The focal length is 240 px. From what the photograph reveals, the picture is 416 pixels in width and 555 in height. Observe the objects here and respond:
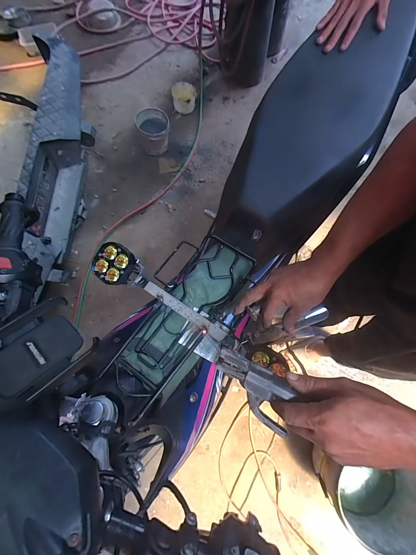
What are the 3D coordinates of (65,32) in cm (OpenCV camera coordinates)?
(-95.5, -163.8, 161.9)

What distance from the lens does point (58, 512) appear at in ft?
0.617

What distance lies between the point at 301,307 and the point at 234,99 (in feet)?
6.030

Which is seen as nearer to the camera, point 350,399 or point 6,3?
point 350,399

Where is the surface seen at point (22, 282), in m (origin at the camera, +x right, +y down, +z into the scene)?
(-0.242, 0.007, 0.315)

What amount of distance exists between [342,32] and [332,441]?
766 millimetres

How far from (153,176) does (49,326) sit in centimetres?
147.6

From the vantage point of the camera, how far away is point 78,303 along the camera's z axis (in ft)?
4.318

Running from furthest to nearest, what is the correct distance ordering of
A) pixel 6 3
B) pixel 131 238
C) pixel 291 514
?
pixel 6 3
pixel 131 238
pixel 291 514

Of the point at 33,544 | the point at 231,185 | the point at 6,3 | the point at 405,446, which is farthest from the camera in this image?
the point at 6,3

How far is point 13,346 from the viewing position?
243 mm

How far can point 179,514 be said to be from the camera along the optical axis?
1016 millimetres

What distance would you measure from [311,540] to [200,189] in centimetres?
177.1

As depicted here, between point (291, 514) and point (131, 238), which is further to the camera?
point (131, 238)

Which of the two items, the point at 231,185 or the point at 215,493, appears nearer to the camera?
the point at 231,185

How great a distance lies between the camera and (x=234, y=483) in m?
1.063

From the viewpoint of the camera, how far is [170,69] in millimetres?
1712

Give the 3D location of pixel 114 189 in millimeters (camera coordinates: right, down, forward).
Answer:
(-585, -551, 1513)

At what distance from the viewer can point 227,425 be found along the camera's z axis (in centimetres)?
113.1

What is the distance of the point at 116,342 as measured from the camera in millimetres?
514

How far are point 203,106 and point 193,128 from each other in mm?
176

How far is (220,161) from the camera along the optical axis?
1.570m

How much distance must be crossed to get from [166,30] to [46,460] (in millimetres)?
2463
